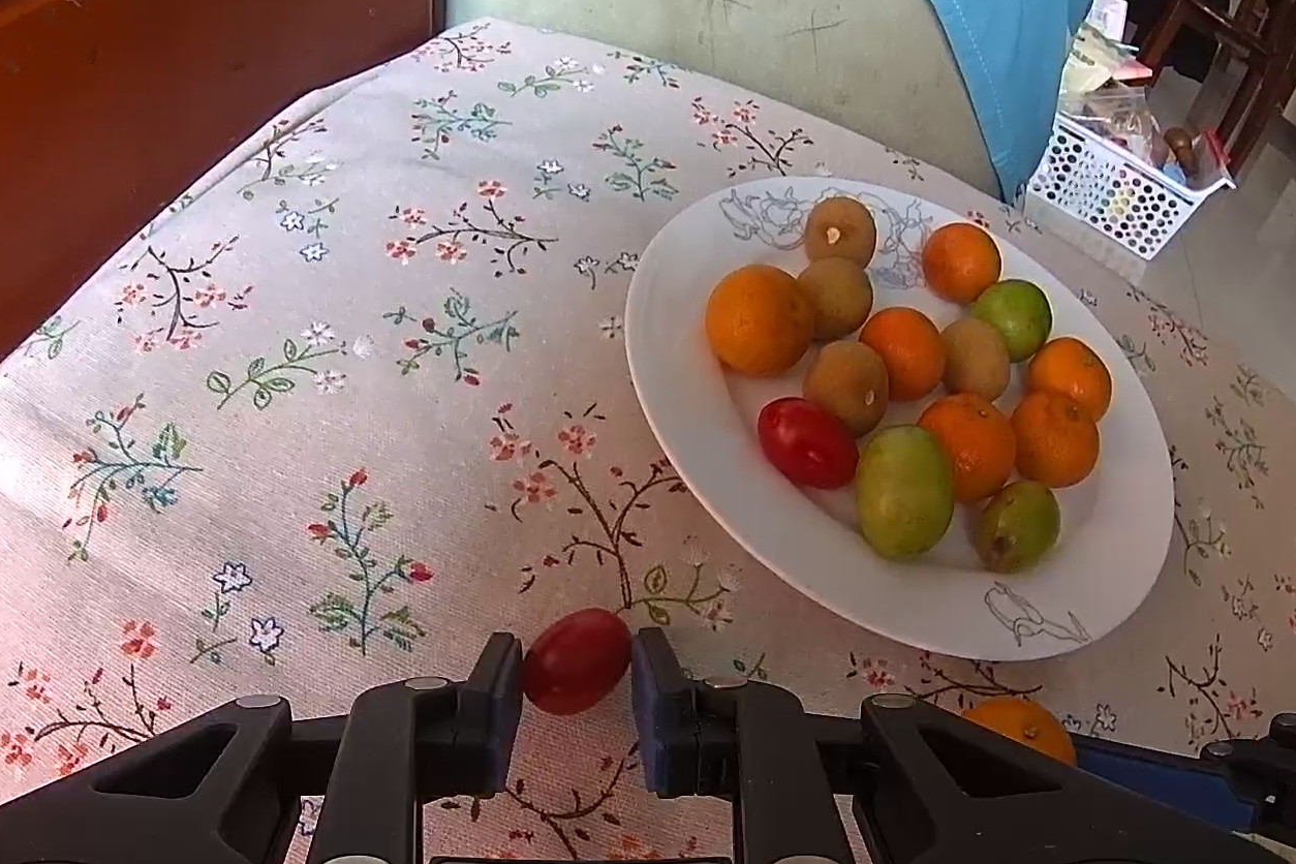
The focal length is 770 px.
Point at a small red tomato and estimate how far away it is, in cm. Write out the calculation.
Location: (578, 660)
Edges: (534, 705), (621, 618)
Size in the image = sqrt((621 - 534)^2 + (705 - 618)^2) = 123 px
True size ≈ 2.6 cm
Distance = focal length * true size / size in the image = 770 * 2.6 / 123 = 16.3 cm
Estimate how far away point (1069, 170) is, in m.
0.982
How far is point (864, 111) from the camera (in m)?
0.327
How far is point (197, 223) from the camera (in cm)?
25.3
